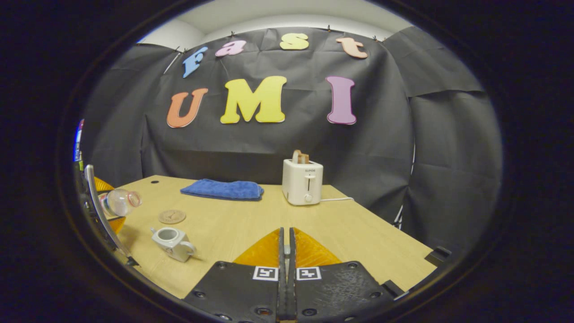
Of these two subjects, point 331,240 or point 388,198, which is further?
point 388,198

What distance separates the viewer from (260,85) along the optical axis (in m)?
0.708

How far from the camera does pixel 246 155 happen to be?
73.5 centimetres

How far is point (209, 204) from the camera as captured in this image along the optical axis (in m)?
0.458

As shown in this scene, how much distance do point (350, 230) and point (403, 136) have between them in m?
0.616

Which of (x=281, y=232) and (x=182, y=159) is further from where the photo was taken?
(x=182, y=159)

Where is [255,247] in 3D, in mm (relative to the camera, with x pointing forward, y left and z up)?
(100, 27, -80)

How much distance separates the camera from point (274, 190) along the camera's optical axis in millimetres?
691

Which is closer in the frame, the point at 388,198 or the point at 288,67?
the point at 388,198

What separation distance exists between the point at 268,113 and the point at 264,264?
0.757 metres

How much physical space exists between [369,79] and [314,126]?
0.489 meters

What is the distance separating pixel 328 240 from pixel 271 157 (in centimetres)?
54.3

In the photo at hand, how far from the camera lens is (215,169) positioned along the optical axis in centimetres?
74.0

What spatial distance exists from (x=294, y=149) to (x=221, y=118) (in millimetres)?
466

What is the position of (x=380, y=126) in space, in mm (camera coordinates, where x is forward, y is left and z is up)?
(617, -482, 223)

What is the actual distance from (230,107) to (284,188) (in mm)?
587

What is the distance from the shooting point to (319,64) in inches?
26.21

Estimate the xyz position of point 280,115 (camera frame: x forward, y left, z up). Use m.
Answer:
(0.721, 0.041, 0.286)

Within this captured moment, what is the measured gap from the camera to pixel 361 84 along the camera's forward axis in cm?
61.9

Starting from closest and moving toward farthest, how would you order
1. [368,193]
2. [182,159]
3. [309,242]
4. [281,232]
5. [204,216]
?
[309,242] → [281,232] → [204,216] → [368,193] → [182,159]

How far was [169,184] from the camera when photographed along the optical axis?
59.3 cm

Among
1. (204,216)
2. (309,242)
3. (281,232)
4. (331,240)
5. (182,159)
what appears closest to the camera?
(309,242)

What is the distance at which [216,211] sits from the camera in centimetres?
41.1
